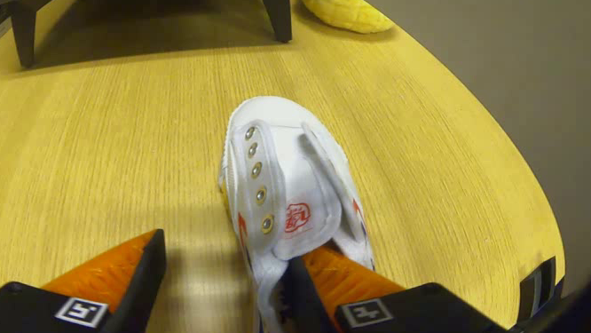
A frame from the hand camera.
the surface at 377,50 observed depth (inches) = 12.9
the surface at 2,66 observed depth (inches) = 8.4
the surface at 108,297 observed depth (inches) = 3.1
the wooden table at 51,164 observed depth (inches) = 6.9
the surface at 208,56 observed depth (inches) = 10.7
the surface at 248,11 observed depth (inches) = 13.2
